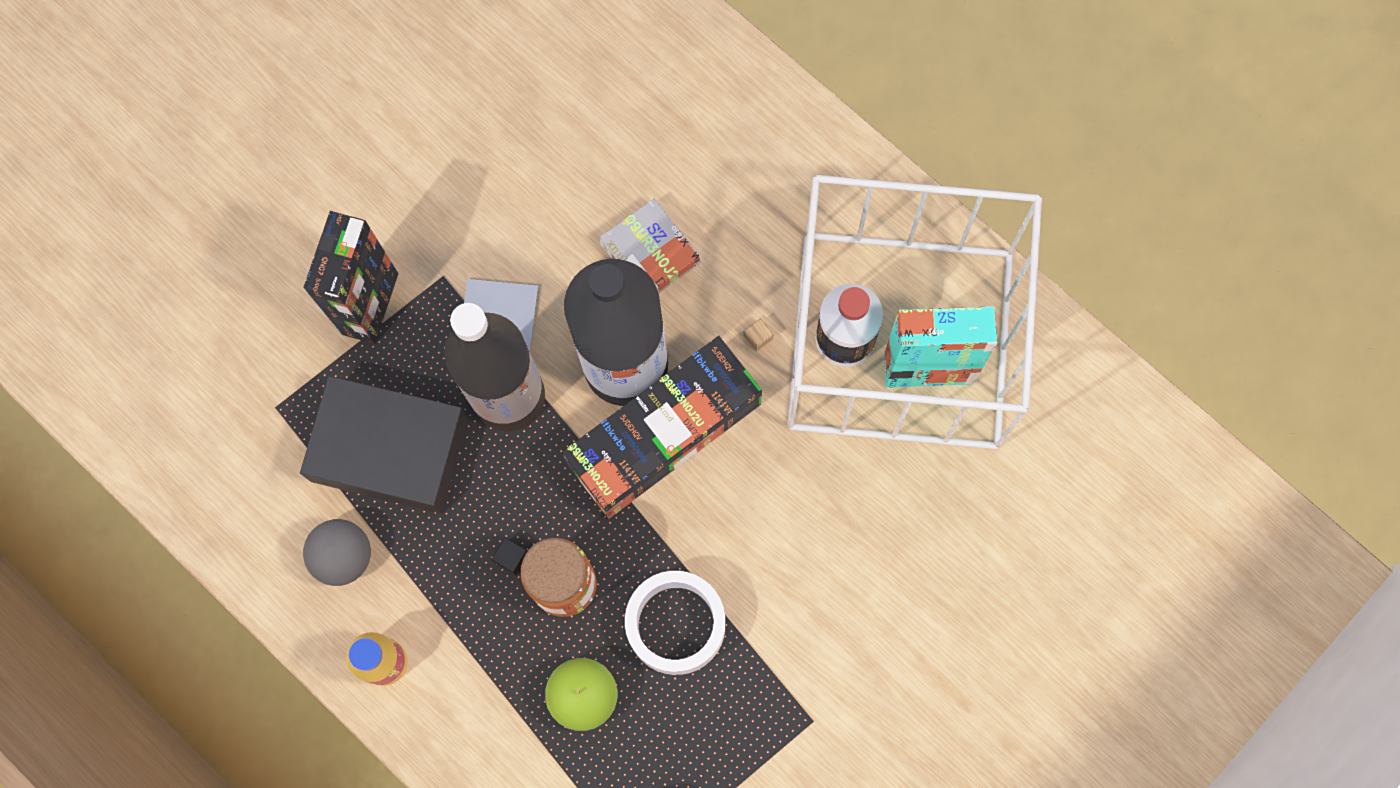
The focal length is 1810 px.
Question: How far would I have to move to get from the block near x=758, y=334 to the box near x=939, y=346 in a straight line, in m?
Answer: 0.23

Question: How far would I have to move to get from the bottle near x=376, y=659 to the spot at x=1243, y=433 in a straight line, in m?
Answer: 1.31

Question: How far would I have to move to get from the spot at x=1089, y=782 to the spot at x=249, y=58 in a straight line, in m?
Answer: 1.16

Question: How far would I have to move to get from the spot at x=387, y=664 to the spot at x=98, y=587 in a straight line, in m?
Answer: 0.87

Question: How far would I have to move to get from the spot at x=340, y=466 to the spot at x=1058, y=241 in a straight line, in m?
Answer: 1.16

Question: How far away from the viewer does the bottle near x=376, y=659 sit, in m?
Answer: 1.72

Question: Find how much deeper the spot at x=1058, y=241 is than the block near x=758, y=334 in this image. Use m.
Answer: 0.67

